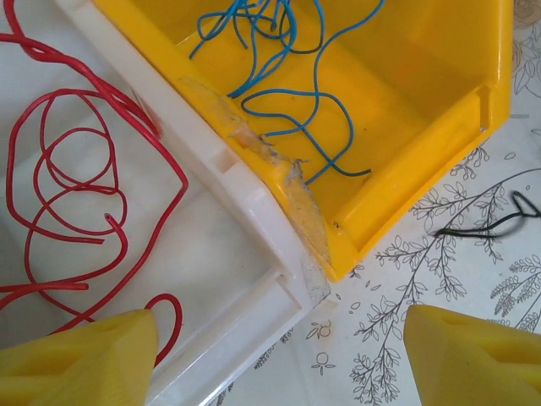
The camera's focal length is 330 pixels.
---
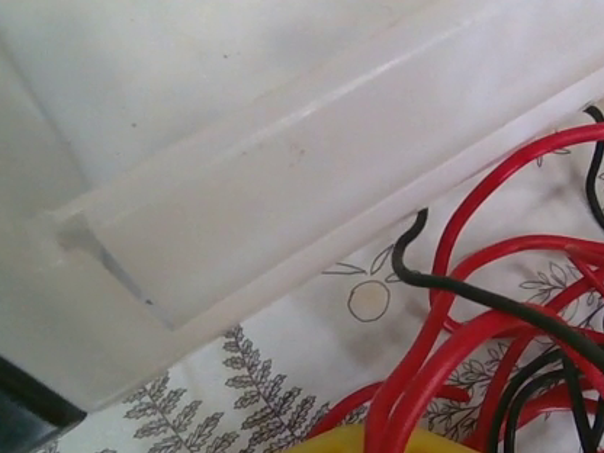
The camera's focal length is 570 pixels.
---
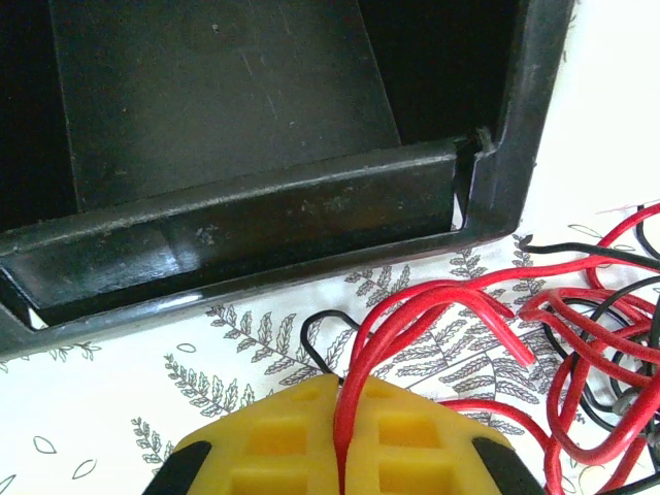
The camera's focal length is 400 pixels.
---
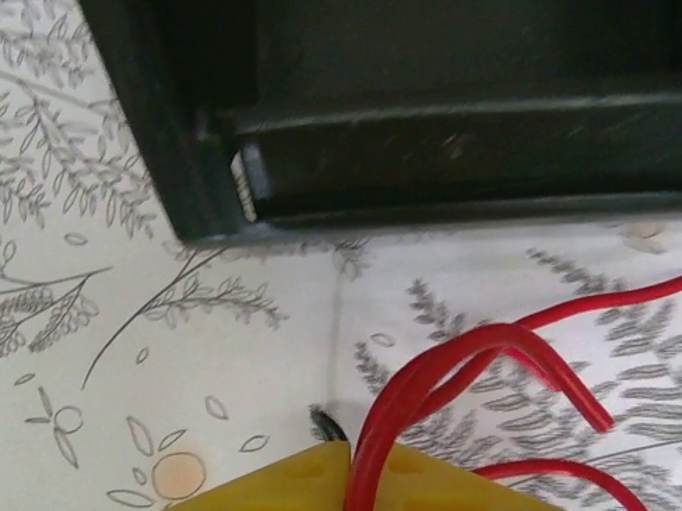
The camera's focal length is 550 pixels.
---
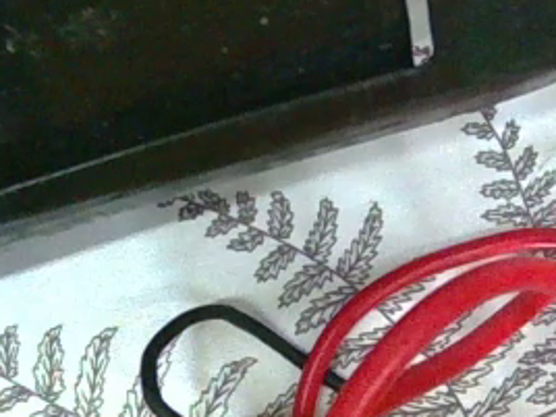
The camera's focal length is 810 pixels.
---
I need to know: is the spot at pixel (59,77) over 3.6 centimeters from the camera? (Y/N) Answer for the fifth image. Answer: Y
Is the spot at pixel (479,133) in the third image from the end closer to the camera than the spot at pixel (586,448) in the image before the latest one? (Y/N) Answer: Y
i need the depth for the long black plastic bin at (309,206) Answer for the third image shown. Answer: ~7.8 centimeters
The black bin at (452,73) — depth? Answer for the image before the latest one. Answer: ~13.1 centimeters
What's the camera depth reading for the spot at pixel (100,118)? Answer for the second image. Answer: ~11.3 centimeters
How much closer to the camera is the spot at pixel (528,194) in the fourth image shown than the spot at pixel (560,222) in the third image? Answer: 3.0 centimeters
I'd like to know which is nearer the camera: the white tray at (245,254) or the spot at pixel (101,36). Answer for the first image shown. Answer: the spot at pixel (101,36)
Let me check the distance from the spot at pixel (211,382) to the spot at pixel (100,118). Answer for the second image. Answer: ~5.4 centimeters
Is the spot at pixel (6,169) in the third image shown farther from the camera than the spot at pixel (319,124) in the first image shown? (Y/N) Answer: N
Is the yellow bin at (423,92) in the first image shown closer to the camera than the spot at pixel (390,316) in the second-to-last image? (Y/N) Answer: N
